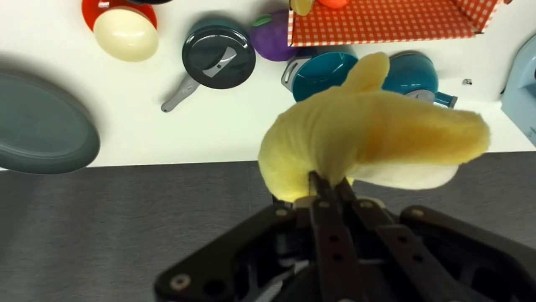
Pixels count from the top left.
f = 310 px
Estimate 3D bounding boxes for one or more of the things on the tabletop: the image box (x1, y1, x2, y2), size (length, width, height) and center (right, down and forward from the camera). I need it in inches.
- teal toy pot: [161, 16, 256, 112]; [7.1, 4.3, 1.3]; [-4.4, -5.6, 19.2] in

